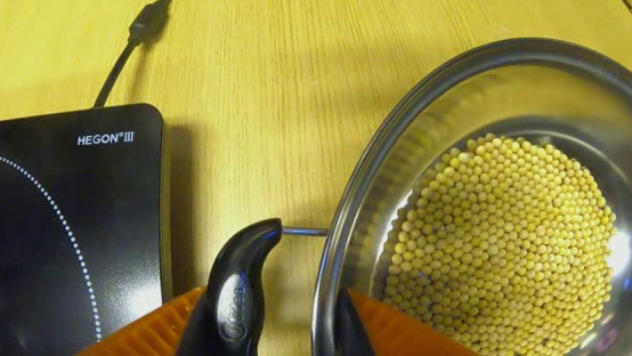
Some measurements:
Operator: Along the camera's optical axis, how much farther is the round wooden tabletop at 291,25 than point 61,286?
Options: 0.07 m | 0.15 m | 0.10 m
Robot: 0.10 m
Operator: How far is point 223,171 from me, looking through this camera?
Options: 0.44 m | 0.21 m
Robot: 0.21 m
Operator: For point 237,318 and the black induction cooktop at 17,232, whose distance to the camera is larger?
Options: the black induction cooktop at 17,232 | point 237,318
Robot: the black induction cooktop at 17,232
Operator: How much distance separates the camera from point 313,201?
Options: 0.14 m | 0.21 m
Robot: 0.21 m
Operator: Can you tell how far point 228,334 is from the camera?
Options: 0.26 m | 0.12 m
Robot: 0.12 m
